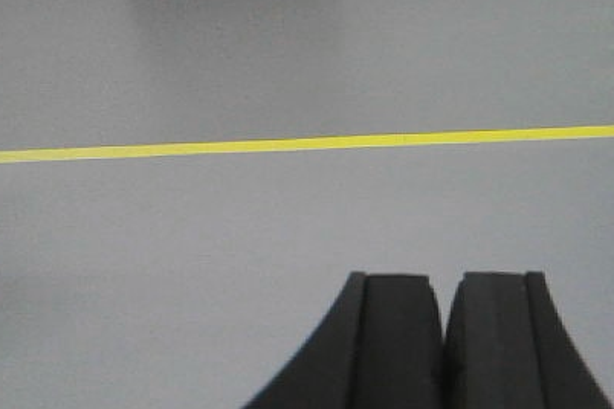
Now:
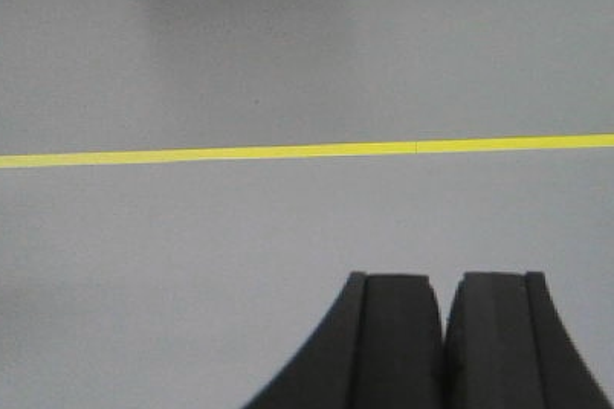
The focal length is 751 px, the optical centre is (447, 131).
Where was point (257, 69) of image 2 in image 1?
[247, 65]
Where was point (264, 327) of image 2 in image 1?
[257, 314]
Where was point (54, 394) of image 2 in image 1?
[51, 380]
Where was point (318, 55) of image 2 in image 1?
[308, 51]
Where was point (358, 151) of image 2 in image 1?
[347, 144]
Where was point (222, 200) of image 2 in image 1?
[214, 193]
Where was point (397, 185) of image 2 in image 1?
[387, 176]
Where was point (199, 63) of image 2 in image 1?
[189, 59]
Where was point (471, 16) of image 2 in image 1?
[458, 12]
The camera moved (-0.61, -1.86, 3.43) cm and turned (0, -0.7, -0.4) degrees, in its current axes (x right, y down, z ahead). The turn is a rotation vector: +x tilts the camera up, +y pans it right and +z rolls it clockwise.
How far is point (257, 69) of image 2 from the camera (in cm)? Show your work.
Match in image 1: (247, 65)
Lens distortion: small
With the camera's turn undone = (247, 65) rotated by (0, 0.7, 0.4) degrees = (257, 64)
Shift in y = 64 - 69 = -5 px, too small to triangulate
Depth ≈ 227.1 cm
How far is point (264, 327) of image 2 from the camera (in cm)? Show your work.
Match in image 1: (257, 314)
Lens distortion: small
With the camera's turn undone = (257, 314) rotated by (0, 0.7, 0.4) degrees = (265, 312)
Shift in y = 312 - 327 = -15 px
Pixels from centre = 312 - 131 = 181 px
Depth = (focal length × move down - pixels from centre × move ahead) / shift = (751 × (-1.86) - 181 × 3.43) / (-15) = (-1396.86 - 620.83) / (-15) = -2017.69 / (-15) = 134.5 cm
